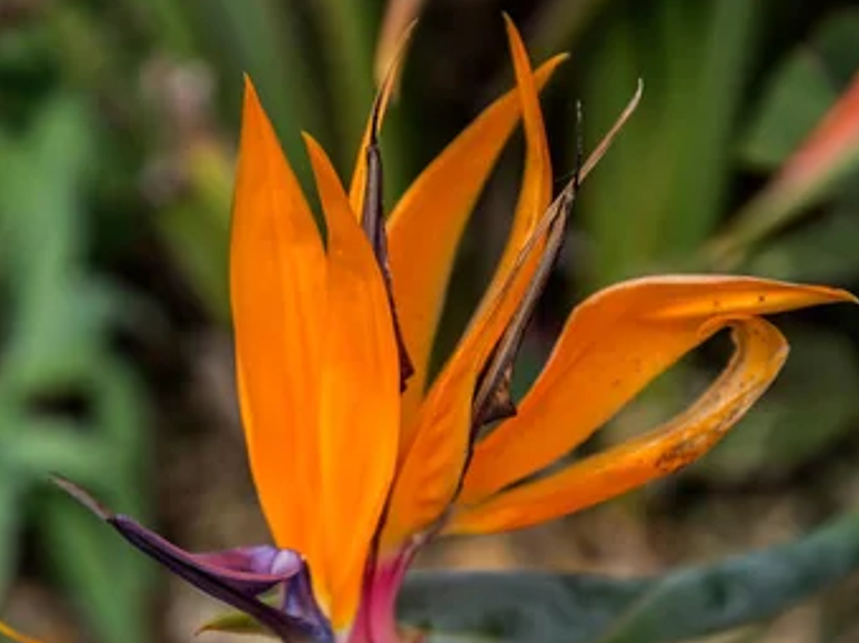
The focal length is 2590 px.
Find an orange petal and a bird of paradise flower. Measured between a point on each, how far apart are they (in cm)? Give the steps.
Orange petal: pixel (475, 348), depth ~ 50.6 cm
Bird of paradise flower: pixel (394, 467), depth ~ 51.5 cm
Gap across the image ~ 2.8 cm
Depth gap = 51.5 - 50.6 = 0.9 cm
Total distance = sqrt(gap across the image**2 + depth gap**2) = sqrt(2.8**2 + 0.9**2) = 2.9 cm
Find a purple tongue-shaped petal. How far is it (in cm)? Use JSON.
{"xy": [234, 578], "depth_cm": 53.2}
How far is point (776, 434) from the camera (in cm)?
117.5
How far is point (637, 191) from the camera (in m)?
1.335
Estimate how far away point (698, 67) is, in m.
1.263
